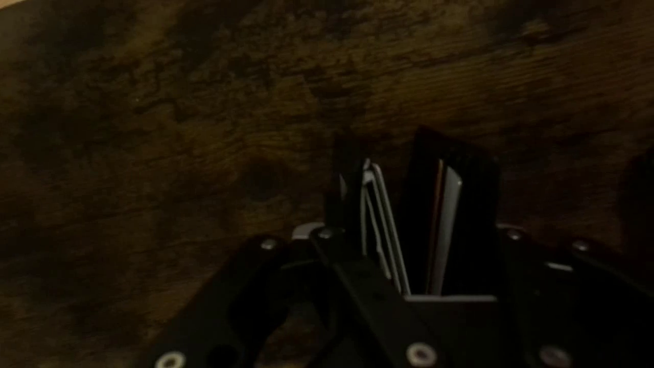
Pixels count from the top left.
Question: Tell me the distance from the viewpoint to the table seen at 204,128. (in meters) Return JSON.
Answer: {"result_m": 0.216}

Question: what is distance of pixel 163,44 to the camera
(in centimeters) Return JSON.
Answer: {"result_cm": 20.7}

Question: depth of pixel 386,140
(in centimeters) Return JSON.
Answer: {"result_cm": 20.7}

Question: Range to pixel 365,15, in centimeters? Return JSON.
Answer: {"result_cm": 19.2}

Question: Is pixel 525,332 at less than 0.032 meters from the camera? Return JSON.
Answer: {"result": false}

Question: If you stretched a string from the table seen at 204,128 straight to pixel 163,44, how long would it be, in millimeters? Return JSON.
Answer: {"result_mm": 50}

